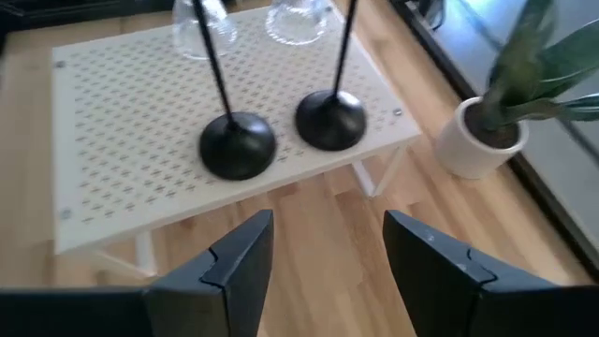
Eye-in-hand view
In camera coordinates, the point at (374, 299) has a depth of thirty-six centimetres.
Of the two, the point at (88, 207) and the point at (401, 185), the farther is the point at (401, 185).
The camera is separated from the point at (424, 15) by sixty-five centimetres.
Of the point at (426, 298) and the point at (296, 198), the one in front from the camera's view is the point at (426, 298).
The point at (13, 137) is at a depth of forty-four centimetres.
Between the point at (401, 185) and the point at (424, 15), the distance is forty-three centimetres.
The real-world distance between the point at (13, 137) and the point at (374, 299) is approximately fifty-six centimetres.
